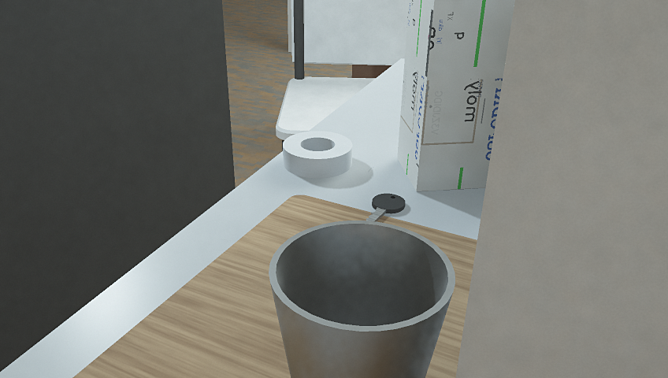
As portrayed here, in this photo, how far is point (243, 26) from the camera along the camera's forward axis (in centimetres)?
429.2

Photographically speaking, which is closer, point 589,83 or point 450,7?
point 589,83

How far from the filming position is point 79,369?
31.1cm

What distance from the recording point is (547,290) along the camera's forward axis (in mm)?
194

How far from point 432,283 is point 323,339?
0.218 feet

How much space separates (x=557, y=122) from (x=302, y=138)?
0.39m

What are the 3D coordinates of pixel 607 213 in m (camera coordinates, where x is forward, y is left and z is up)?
(0.175, -0.082, -0.007)

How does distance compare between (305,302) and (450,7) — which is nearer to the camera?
(305,302)

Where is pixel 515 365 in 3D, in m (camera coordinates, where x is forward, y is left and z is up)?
(0.212, -0.066, -0.064)

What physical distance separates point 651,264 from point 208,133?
89.7 centimetres

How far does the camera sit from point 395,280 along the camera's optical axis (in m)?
0.29

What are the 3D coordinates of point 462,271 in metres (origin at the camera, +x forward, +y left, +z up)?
(0.395, -0.088, -0.056)

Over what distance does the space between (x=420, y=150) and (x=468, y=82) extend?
0.218ft

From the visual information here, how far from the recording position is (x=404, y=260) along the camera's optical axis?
279mm

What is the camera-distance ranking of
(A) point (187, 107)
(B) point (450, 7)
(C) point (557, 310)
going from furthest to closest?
(A) point (187, 107), (B) point (450, 7), (C) point (557, 310)

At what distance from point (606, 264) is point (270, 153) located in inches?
84.88

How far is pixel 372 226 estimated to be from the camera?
0.28 m

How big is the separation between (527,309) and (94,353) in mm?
239

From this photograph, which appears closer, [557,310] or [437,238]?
[557,310]

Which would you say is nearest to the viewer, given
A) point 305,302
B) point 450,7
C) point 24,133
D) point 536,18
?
point 536,18

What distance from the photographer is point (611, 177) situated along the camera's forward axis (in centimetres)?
17.0

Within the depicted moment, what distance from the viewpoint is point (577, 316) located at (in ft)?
0.64

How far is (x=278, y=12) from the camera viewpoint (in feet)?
15.57
